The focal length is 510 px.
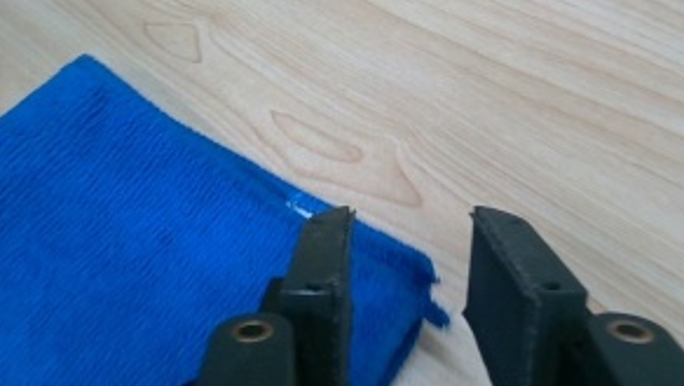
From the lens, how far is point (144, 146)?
0.17 meters

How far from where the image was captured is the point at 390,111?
177 mm

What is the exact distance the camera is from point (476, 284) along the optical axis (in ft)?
0.32

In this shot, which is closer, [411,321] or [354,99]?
[411,321]

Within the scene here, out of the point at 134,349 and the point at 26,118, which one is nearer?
the point at 134,349

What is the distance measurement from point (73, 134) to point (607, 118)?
0.591 feet

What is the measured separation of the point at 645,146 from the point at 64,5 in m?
0.22

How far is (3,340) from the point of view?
0.470 ft

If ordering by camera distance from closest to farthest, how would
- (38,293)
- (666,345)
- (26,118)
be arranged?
(666,345)
(38,293)
(26,118)

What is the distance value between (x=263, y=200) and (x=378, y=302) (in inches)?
2.21

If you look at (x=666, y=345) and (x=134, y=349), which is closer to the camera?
(x=666, y=345)

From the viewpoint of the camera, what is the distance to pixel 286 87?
18.5 cm

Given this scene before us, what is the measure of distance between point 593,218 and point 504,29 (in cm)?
8.3

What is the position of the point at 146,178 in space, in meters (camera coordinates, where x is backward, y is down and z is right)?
(-0.168, -0.004, -0.063)

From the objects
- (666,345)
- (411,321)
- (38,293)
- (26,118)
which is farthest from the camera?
(26,118)

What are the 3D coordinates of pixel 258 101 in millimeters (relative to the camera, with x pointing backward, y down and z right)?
(-182, -32, -29)

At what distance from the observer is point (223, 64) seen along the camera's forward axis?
192 millimetres

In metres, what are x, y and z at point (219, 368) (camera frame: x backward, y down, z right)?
(-0.062, 0.022, -0.015)

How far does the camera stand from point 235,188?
16.4cm

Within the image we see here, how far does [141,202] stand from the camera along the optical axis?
164 millimetres

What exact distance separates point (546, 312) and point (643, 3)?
18.0 centimetres

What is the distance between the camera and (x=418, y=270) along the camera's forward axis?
12.4 centimetres

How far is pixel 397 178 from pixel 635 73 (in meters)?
0.10
